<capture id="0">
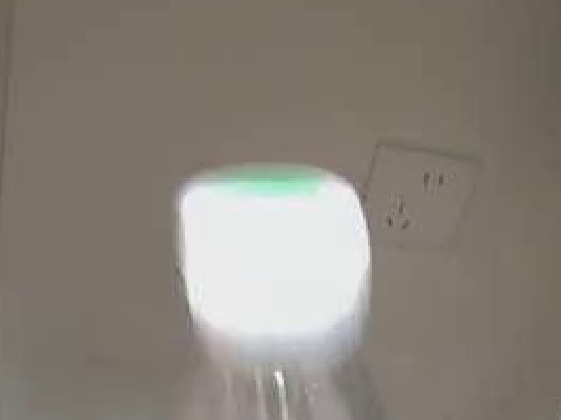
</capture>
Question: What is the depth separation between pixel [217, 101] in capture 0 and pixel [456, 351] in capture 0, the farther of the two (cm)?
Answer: approximately 10.3 cm

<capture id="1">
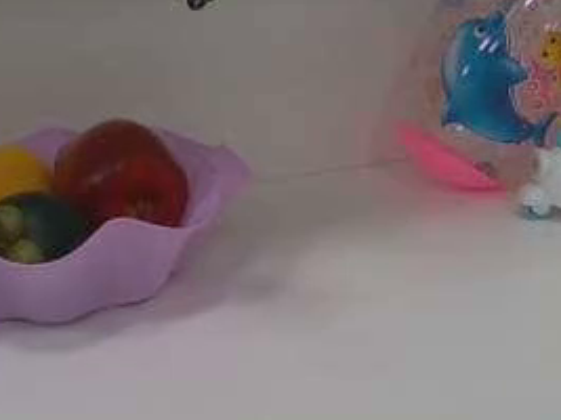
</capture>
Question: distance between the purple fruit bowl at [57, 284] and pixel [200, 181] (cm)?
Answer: approximately 12.1 cm

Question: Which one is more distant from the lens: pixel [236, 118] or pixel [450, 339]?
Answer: pixel [236, 118]

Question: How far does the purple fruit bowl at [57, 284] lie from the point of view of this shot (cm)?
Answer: approximately 35.4 cm

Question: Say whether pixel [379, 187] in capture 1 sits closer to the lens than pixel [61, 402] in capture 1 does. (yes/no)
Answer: no

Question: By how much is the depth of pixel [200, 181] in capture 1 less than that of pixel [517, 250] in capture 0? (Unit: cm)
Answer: 29.5 cm

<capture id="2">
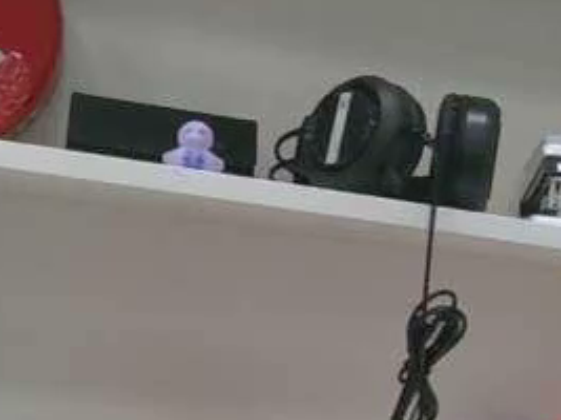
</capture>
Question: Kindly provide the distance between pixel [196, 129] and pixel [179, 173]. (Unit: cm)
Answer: approximately 7.2 cm

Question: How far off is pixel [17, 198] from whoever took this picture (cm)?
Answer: approximately 73.8 cm

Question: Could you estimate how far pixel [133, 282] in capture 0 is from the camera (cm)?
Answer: approximately 71.7 cm

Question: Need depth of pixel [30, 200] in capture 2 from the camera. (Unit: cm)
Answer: approximately 74.1 cm

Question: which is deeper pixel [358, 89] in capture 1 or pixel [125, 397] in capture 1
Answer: pixel [358, 89] in capture 1

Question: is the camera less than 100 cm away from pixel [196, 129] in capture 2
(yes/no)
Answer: yes

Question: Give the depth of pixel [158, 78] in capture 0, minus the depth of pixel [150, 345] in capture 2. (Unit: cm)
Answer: -10.2 cm

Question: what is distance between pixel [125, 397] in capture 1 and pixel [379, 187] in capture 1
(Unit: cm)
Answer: approximately 28.2 cm

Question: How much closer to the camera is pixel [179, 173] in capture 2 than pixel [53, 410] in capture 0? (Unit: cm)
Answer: 20.8 cm

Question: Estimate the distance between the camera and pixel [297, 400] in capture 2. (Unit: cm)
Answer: approximately 79.3 cm

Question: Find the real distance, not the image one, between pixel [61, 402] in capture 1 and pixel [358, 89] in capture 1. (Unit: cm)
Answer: approximately 34.0 cm

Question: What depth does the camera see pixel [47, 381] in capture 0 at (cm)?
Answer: approximately 74.6 cm

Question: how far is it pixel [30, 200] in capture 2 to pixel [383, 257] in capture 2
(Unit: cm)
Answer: approximately 34.2 cm

